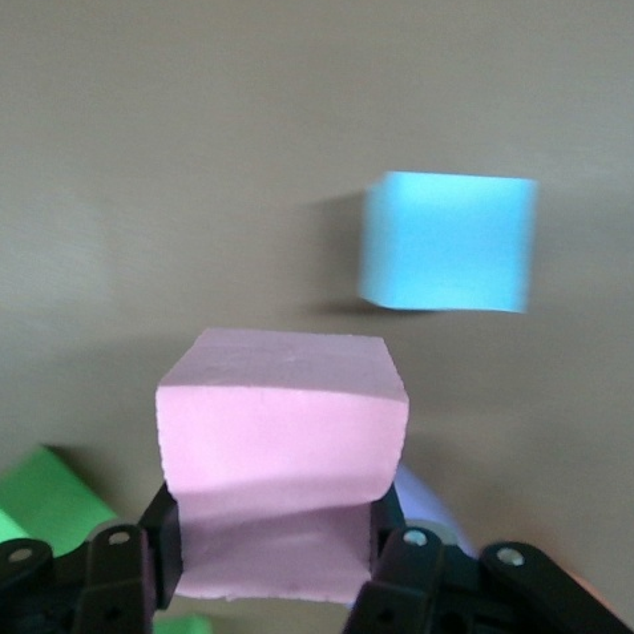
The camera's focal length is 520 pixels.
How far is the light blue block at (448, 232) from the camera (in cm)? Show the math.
Physical size ≈ 6.0 cm
Endpoints: (444, 310), (451, 174)
Size in pixels = √((451 − 444)² + (310 − 174)²) = 136 px
Depth = focal length × physical size ÷ size in pixels = 520 × 6.0 ÷ 136 = 22.9 cm
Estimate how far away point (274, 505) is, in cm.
13.4
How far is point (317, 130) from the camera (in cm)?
27.7
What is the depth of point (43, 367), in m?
0.284
